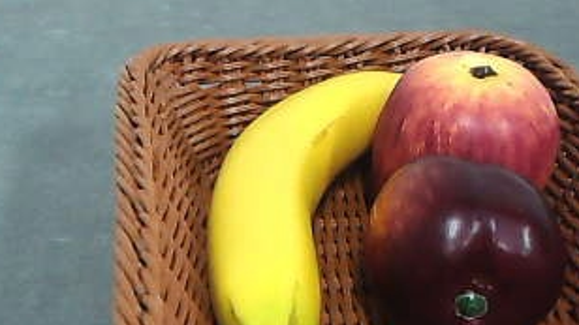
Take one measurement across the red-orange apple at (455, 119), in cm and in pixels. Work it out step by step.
Real size ≈ 6.6 cm
Opposite edges: (378, 119), (557, 119)
Size in pixels = 557 - 378 = 179 px
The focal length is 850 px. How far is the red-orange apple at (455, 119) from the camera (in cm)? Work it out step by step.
Depth = focal length × real size / size in pixels = 850 × 6.6 / 179 = 31.3 cm
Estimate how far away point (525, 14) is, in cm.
61.5
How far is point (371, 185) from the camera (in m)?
0.385
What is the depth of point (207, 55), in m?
0.391
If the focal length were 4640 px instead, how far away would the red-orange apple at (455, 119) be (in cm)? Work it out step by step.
Depth = focal length × real size / size in pixels = 4640 × 6.6 / 179 = 171.1 cm
